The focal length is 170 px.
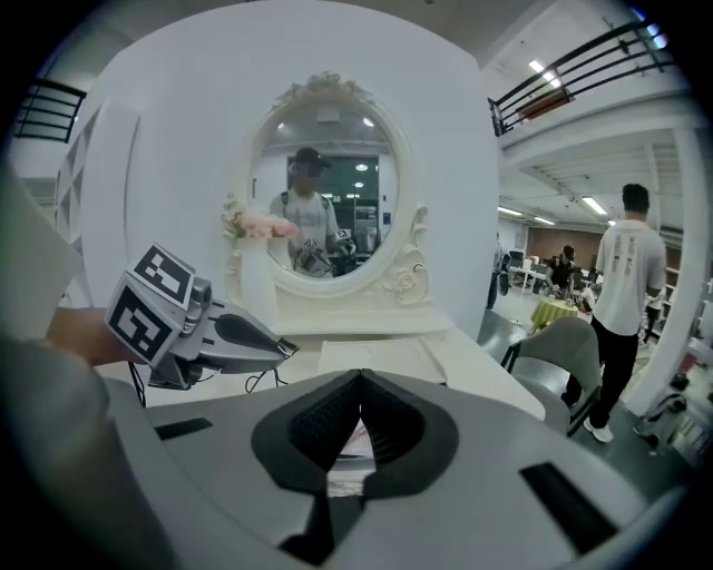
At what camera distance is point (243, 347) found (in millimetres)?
156

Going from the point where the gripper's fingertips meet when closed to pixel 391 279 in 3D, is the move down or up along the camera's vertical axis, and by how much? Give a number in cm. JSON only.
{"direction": "up", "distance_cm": 7.2}

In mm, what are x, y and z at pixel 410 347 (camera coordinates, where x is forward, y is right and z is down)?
(360, 113, 139)

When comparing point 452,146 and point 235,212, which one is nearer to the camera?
point 235,212

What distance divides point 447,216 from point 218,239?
0.730 m

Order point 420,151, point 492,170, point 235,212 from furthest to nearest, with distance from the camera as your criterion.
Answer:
point 492,170 → point 420,151 → point 235,212

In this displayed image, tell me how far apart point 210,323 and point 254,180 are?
1.541ft

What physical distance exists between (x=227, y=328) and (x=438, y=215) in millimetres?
564

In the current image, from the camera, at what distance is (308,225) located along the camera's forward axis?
18.64 inches

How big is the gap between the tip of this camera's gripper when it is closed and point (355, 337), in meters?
0.321

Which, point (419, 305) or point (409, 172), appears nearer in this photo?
point (409, 172)

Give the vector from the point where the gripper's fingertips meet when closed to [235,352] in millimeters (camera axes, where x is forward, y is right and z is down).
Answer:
(37, -122, 15)

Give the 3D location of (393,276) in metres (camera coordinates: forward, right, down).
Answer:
(0.502, 0.101, -0.030)

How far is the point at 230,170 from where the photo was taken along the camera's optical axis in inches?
14.78

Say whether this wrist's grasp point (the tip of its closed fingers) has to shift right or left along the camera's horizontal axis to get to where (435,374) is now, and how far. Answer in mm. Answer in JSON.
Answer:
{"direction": "right", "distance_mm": 146}

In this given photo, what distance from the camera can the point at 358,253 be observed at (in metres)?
0.512

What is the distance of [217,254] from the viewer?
1.475 ft

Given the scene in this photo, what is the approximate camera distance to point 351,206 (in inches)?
18.76

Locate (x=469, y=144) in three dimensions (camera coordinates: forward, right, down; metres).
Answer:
(0.416, 0.378, -0.494)

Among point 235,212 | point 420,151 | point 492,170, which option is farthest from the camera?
point 492,170

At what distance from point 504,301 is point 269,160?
447.7 cm

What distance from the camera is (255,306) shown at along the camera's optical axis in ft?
1.315

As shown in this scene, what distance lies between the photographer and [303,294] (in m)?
0.483

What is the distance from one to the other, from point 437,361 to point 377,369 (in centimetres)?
12.1

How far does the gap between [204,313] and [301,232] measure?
38.2 centimetres

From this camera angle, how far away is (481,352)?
0.422 meters
